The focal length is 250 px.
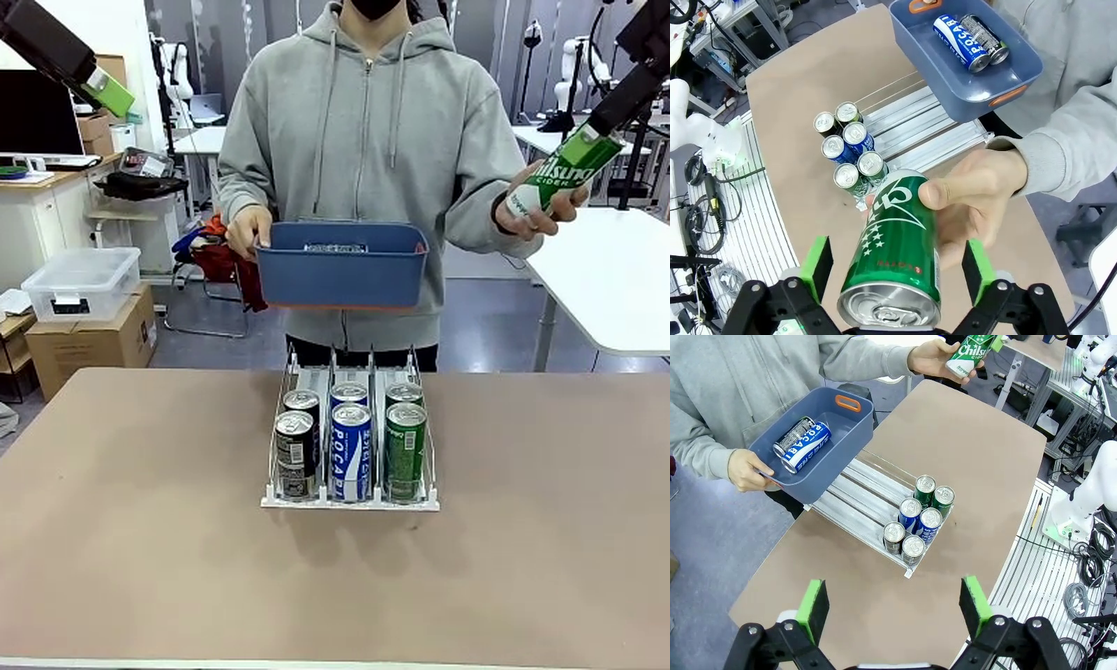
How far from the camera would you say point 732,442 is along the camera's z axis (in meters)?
0.544

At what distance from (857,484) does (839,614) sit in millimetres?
392

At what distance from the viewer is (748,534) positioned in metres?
1.622

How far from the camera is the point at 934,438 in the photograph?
86.9 centimetres

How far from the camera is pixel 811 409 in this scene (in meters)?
0.597

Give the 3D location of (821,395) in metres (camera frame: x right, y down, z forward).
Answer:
(-0.191, -0.282, 0.597)

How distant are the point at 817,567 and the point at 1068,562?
0.910m

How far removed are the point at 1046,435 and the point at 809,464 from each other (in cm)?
200.8

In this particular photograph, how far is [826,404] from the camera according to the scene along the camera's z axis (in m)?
0.622

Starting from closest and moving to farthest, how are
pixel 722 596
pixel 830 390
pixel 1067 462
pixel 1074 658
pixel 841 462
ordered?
pixel 841 462 < pixel 830 390 < pixel 1074 658 < pixel 722 596 < pixel 1067 462

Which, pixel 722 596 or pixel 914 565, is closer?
pixel 914 565

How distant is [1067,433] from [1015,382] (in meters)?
1.148

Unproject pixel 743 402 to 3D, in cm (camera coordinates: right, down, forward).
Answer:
(-36.1, -24.2, 48.7)

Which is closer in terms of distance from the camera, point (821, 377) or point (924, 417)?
point (821, 377)

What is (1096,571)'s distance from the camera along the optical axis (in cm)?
76.7

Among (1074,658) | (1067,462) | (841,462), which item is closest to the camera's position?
(841,462)

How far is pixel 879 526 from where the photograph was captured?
71.5 cm

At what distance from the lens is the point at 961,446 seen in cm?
85.7

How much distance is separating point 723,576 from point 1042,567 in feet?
6.333

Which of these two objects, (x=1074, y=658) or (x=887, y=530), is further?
(x=1074, y=658)

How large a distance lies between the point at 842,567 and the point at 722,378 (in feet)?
1.875

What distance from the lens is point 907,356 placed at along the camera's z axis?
52.0 cm

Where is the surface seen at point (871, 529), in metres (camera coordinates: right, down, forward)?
(-0.065, 0.073, 0.709)
